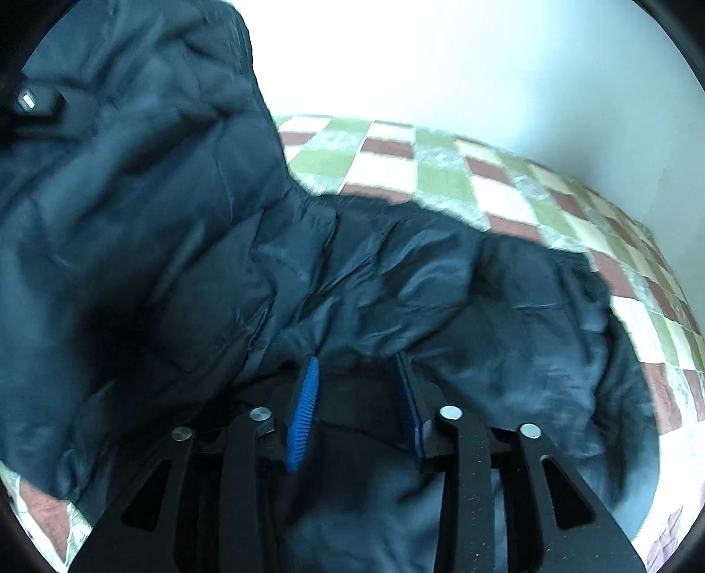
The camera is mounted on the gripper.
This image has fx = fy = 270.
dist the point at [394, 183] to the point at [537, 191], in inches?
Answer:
Around 12.0 inches.
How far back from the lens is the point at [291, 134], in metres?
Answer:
Its depth is about 0.469 metres.
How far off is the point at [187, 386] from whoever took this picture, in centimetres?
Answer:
About 11.0 centimetres from the camera.
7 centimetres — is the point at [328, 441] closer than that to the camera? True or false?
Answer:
False.
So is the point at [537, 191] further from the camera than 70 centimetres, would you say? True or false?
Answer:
False.
